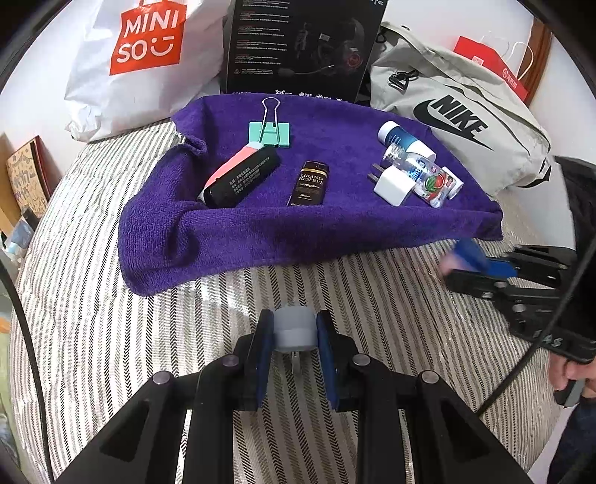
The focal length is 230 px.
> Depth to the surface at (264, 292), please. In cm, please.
13.7
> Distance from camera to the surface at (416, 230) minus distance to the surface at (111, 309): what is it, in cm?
4.3
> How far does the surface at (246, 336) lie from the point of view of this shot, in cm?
9.8
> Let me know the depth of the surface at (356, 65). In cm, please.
25.1
